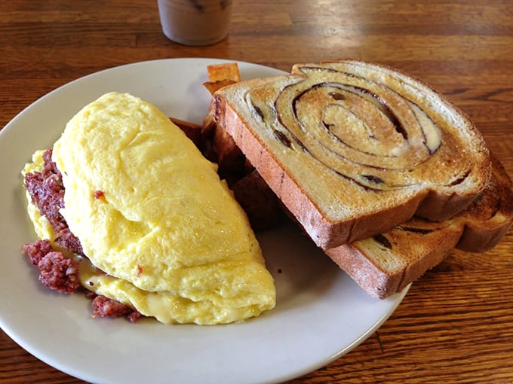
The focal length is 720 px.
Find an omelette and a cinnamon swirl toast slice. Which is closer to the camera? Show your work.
Omelette: pixel (153, 218), depth ≈ 30.5 cm
Cinnamon swirl toast slice: pixel (355, 148), depth ≈ 34.3 cm
Compare the depths: 30.5 < 34.3
Closer: omelette
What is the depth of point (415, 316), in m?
0.336
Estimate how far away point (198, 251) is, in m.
0.304
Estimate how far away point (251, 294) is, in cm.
30.6
